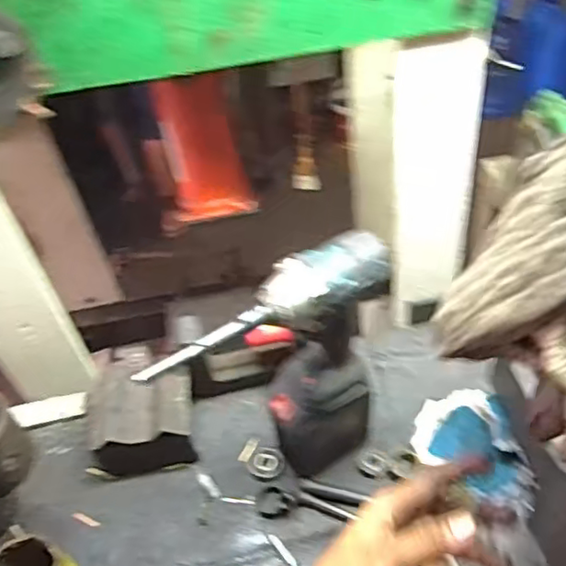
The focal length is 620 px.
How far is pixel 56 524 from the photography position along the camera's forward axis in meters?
0.816

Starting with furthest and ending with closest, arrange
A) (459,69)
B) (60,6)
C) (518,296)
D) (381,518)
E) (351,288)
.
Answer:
(459,69) > (60,6) > (351,288) > (381,518) > (518,296)

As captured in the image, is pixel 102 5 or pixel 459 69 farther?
pixel 459 69

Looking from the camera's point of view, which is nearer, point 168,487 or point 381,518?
point 381,518

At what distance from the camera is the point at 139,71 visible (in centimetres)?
72.9

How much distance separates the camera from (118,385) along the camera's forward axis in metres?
0.830

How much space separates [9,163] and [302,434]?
749 millimetres

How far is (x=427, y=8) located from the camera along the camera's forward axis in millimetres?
719

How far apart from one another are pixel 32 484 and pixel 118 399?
0.171 m

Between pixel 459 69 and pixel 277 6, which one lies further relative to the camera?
pixel 459 69

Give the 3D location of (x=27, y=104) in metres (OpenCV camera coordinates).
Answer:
(-0.283, -0.198, 0.724)

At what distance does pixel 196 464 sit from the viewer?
0.821 m

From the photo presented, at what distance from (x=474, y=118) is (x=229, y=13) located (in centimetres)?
35.7

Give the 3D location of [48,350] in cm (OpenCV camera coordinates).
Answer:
(-38.2, 11.2, 104.7)

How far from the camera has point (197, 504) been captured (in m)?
0.788

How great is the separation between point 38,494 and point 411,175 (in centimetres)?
67.5

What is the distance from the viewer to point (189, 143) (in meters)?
0.963

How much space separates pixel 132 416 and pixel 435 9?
62.1 centimetres

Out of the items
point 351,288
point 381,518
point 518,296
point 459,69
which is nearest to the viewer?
point 518,296

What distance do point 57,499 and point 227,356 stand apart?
291mm

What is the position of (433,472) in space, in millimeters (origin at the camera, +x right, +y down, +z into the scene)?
(109, 138, 439)

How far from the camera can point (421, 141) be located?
85.8cm

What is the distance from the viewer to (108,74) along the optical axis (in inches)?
28.58
